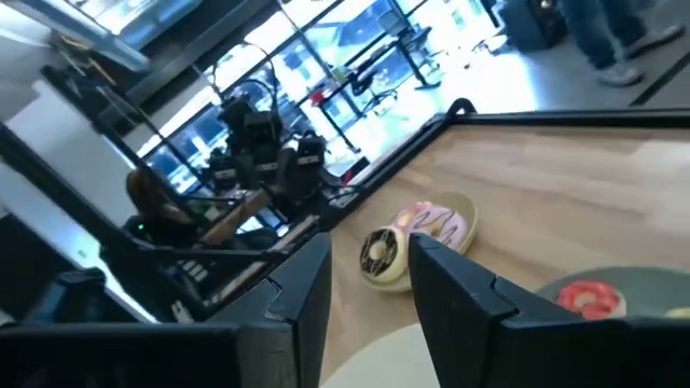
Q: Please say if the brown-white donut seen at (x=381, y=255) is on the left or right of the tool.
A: The answer is right.
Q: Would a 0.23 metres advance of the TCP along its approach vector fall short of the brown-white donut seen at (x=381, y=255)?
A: Yes.
